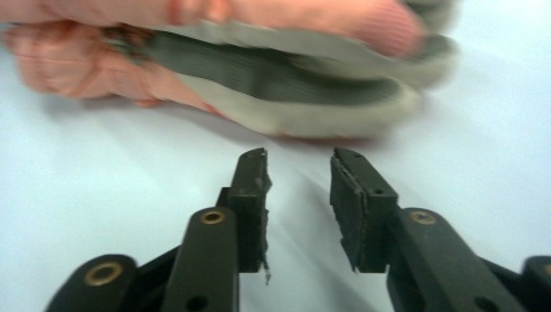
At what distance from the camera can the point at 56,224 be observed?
0.438 ft

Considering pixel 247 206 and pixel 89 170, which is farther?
pixel 89 170

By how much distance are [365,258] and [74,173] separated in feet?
0.487

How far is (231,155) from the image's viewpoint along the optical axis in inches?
5.69

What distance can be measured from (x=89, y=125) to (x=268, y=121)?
4.32 inches

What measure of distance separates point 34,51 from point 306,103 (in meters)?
0.138

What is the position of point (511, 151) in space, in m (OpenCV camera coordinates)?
(0.113, -0.002, 0.134)

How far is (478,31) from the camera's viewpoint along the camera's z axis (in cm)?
17.6

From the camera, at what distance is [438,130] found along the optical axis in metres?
0.143

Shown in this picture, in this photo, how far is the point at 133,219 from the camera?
5.18 inches

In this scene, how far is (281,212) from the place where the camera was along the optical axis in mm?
128

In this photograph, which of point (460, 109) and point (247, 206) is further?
point (460, 109)

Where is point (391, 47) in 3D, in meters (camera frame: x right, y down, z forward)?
(0.038, -0.035, 0.091)

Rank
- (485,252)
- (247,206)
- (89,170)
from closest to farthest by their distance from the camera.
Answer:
(247,206) < (485,252) < (89,170)

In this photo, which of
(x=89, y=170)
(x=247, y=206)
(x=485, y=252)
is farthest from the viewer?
(x=89, y=170)

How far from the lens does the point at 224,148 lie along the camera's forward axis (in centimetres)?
14.7

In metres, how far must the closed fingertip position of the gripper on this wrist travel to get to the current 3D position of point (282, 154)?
0.032

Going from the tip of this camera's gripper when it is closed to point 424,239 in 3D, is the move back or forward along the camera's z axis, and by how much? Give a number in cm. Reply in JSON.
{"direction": "back", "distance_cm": 5.3}

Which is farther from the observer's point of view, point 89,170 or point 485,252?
point 89,170

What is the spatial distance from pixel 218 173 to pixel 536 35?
0.672ft

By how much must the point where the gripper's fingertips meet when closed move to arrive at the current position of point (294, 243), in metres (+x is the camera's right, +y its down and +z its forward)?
(-0.001, 0.031, 0.008)

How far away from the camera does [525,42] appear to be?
16.8 centimetres

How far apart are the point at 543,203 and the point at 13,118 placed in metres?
0.279

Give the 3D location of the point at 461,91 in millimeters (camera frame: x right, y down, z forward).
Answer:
(102, -35, 154)

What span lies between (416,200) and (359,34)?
79 millimetres

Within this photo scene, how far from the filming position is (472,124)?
143 millimetres

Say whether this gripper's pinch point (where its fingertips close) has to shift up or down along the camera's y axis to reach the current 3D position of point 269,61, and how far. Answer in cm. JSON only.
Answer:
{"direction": "up", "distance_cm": 4.7}
